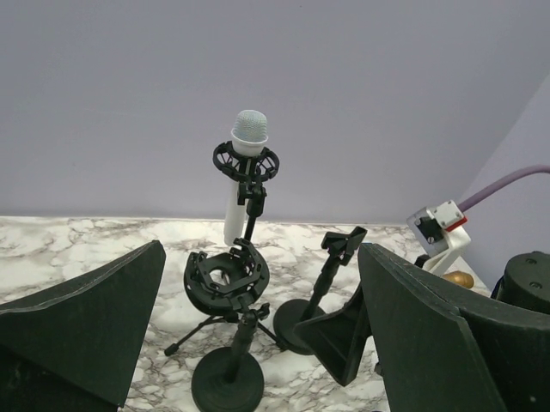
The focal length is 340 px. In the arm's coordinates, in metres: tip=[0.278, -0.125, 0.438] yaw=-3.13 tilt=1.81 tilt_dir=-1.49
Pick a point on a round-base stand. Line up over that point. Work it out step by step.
Round-base stand: pixel (215, 394)
Where the gripper would land: below the picture
Error right in the picture ≈ 0.016 m
Error up in the picture ≈ 0.126 m
Picture right, in the arm's axes = (cos(yaw), sin(yaw)) = (cos(-3.13), sin(-3.13)) = (-1.000, -0.012)
Picture up, in the arm's axes = (-sin(yaw), cos(yaw)) = (0.012, -1.000)
Move = error right * picture right + error up * picture up = 0.016 * (-1.000, -0.012) + 0.126 * (0.012, -1.000) = (-0.014, -0.126) m
New position = tip + move = (0.278, -0.125) + (-0.014, -0.126) = (0.264, -0.251) m
Length of the move = sqrt((-0.014)^2 + (-0.126)^2) = 0.127 m
Lined up to begin with (within 0.02 m)? 0.127 >= 0.02, so no
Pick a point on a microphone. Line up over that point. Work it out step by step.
Microphone: pixel (249, 133)
Where the gripper would land: below the picture
Error right in the picture ≈ -0.012 m
Error up in the picture ≈ 0.302 m
Picture right, in the arm's axes = (cos(yaw), sin(yaw)) = (cos(-3.13), sin(-3.13)) = (-1.000, -0.012)
Picture up, in the arm's axes = (-sin(yaw), cos(yaw)) = (0.012, -1.000)
Move = error right * picture right + error up * picture up = -0.012 * (-1.000, -0.012) + 0.302 * (0.012, -1.000) = (0.016, -0.302) m
New position = tip + move = (0.278, -0.125) + (0.016, -0.302) = (0.294, -0.427) m
Length of the move = sqrt(0.016^2 + (-0.302)^2) = 0.302 m
Lined up to begin with (within 0.02 m)? 0.302 >= 0.02, so no
